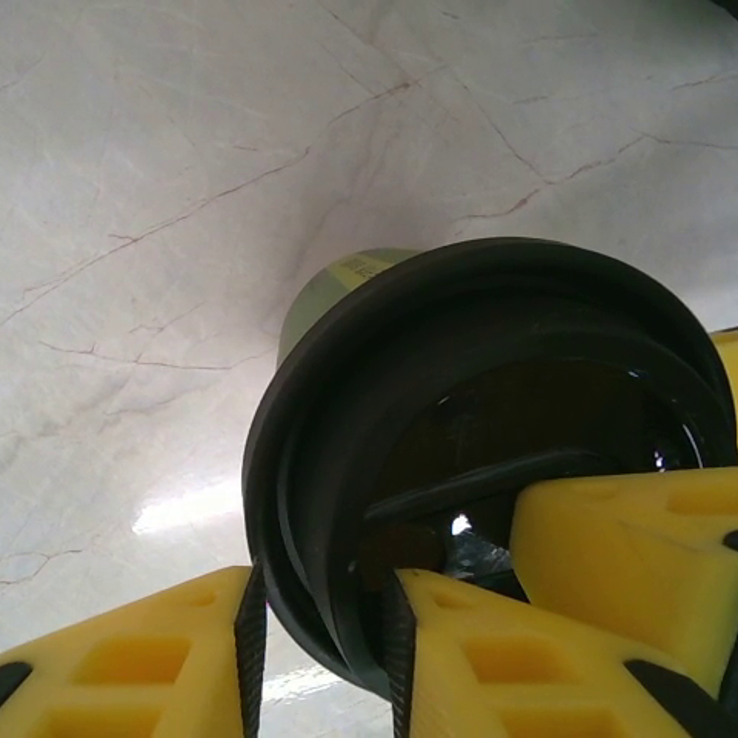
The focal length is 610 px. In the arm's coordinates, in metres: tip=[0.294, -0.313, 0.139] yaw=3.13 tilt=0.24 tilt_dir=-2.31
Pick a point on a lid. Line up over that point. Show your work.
Lid: at (500, 386)
Where the gripper would land: (326, 599)
Gap right in the picture ~ 0.026 m
Gap up in the picture ~ 0.033 m
Picture right, in the arm's axes = (cos(yaw), sin(yaw)) = (cos(3.13), sin(3.13)) = (-1.000, 0.012)
Picture up, in the arm's axes = (-sin(yaw), cos(yaw)) = (-0.012, -1.000)
Move = gap right * picture right + gap up * picture up = 0.026 * (-1.000, 0.012) + 0.033 * (-0.012, -1.000) = (-0.026, -0.033) m
New position = tip + move = (0.294, -0.313) + (-0.026, -0.033) = (0.268, -0.346) m
Distance to move = sqrt((-0.026)**2 + (-0.033)**2) = 0.042 m
Lined up before moving (within 0.02 m)? 0.042 >= 0.02, so no
